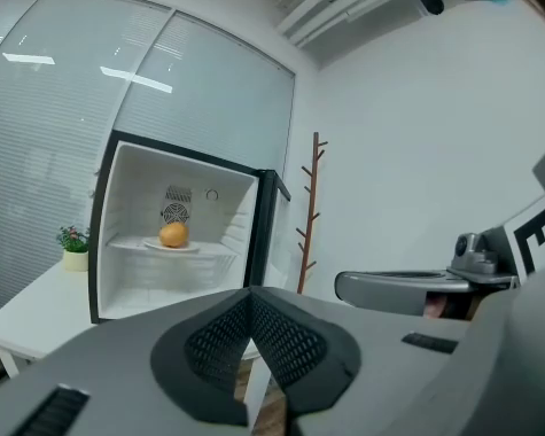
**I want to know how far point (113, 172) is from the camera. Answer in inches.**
Its depth is about 11in.

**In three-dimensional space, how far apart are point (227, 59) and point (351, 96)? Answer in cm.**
I'd say 95cm.

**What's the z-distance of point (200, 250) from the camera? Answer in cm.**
The depth is 47cm.

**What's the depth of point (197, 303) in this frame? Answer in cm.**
8cm.

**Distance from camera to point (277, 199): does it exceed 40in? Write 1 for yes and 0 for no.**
0

